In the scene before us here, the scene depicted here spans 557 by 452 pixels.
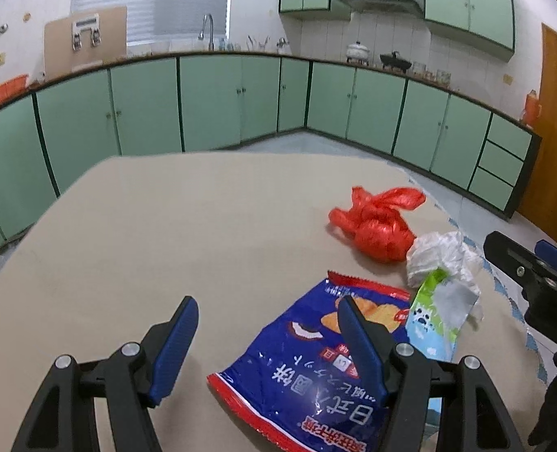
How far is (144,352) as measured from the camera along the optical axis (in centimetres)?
6.8

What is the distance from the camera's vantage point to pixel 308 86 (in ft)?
7.11

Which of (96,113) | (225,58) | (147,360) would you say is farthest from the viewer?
(225,58)

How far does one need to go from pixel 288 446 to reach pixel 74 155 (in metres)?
1.50

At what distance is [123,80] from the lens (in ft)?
3.30

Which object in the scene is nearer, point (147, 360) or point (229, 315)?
point (147, 360)

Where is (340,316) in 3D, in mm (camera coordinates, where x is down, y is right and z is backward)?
(42, 30, -111)

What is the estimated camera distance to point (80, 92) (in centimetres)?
84.8

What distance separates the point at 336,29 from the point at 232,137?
1.85 metres

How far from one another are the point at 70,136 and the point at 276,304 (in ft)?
4.65

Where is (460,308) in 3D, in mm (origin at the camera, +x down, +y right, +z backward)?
(58, 134, -141)

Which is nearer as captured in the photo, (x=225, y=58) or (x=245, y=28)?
(x=225, y=58)

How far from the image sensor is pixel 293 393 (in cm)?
10.7

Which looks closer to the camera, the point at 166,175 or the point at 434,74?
the point at 166,175

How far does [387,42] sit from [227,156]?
2.58 meters

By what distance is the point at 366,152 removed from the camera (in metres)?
2.08

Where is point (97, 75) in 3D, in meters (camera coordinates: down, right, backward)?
(-0.807, -0.924, -0.873)

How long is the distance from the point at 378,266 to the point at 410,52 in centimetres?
262.6

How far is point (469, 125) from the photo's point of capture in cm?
137.3

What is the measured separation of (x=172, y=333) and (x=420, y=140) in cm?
215.5

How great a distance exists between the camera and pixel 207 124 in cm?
158.1

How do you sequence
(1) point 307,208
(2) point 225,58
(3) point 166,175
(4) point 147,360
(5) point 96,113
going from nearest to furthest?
(4) point 147,360 < (1) point 307,208 < (3) point 166,175 < (5) point 96,113 < (2) point 225,58

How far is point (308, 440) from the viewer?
81 mm
